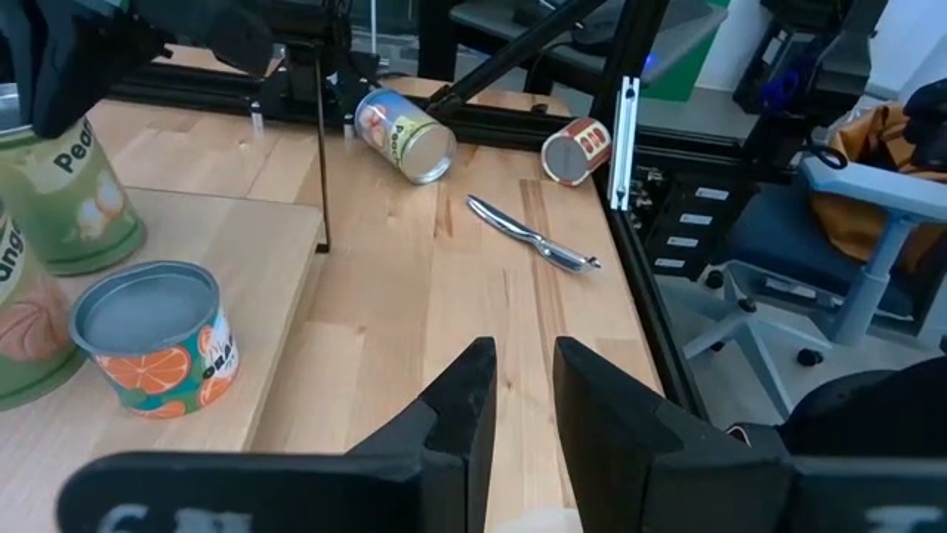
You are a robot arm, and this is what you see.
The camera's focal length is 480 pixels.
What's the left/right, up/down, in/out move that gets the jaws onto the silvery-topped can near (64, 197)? left by 25.3cm / up by 0.1cm / forward by 17.8cm
